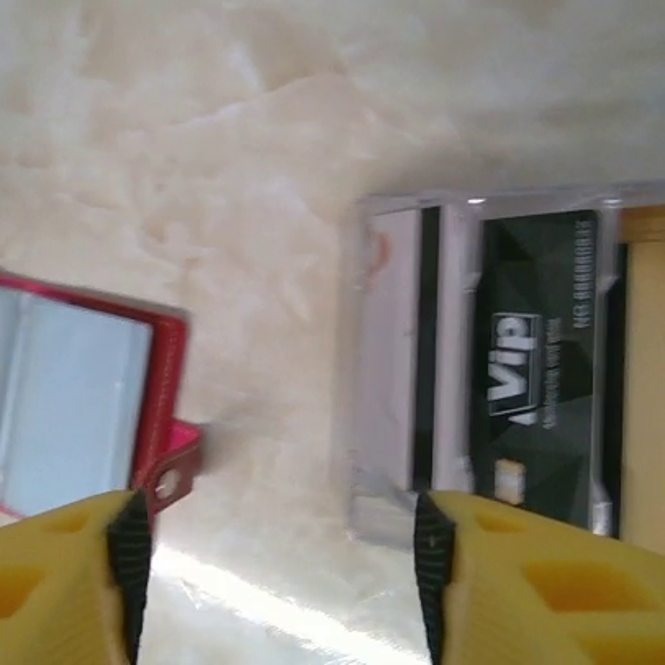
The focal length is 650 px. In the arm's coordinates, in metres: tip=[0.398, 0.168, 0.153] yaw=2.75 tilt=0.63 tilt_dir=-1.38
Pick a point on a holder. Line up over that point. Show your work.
Holder: pixel (17, 387)
Going straight down, the gripper lands at: (411, 418)
Error right in the picture ≈ -0.175 m
Error up in the picture ≈ 0.000 m
Picture right, in the arm's axes = (cos(yaw), sin(yaw)) = (cos(2.75), sin(2.75)) = (-0.924, 0.382)
Picture up, in the arm's axes = (-sin(yaw), cos(yaw)) = (-0.382, -0.924)
Move = error right · picture right + error up · picture up = -0.175 · (-0.924, 0.382) + 0.000 · (-0.382, -0.924) = (0.162, -0.067) m
New position = tip + move = (0.398, 0.168) + (0.162, -0.067) = (0.560, 0.101) m
Distance to move = √(0.162² + (-0.067)²) = 0.175 m
Lined up before the move (within 0.02 m)? 0.175 ≥ 0.02, so no
